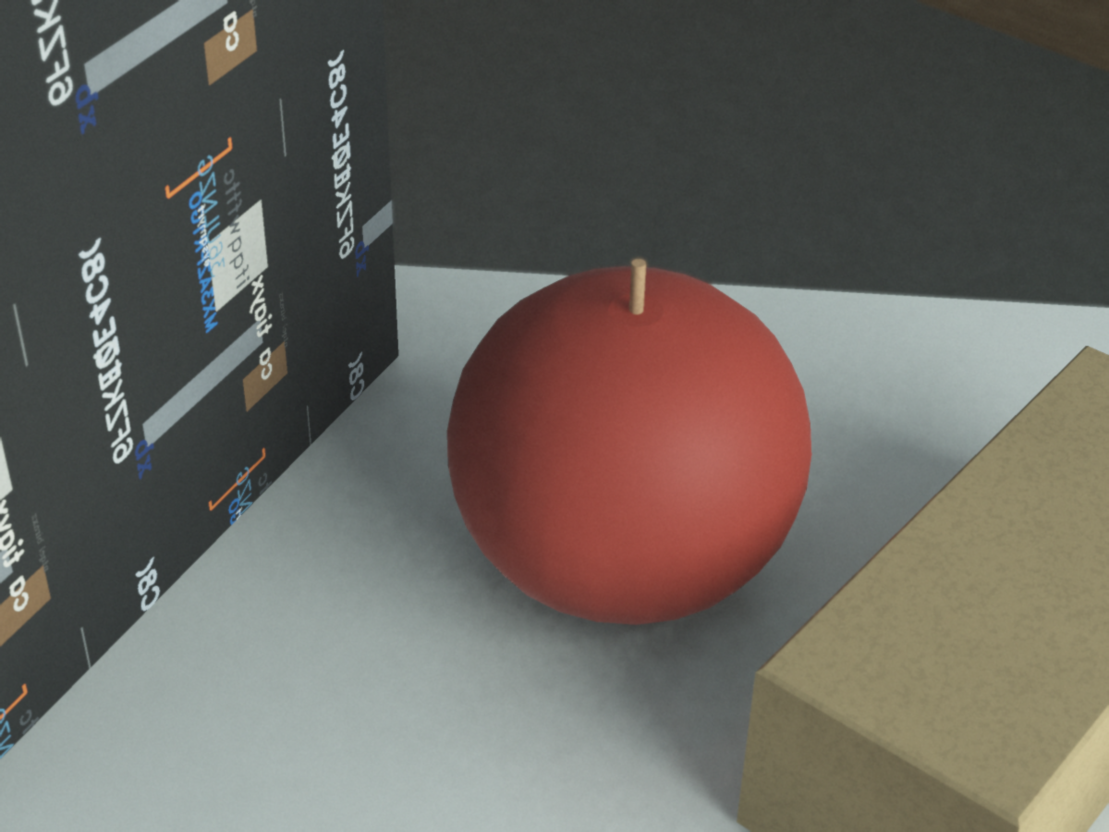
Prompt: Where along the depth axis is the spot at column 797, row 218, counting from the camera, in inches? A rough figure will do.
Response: 126 inches.

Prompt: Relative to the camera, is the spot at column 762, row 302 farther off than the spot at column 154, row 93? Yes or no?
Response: Yes.

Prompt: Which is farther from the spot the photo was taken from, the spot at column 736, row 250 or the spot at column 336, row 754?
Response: The spot at column 736, row 250.

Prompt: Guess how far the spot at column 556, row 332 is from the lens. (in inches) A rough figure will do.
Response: 13 inches.

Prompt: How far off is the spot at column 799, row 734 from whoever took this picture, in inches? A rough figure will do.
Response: 12 inches.

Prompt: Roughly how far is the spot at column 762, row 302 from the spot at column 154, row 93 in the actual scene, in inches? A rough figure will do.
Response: 7 inches.

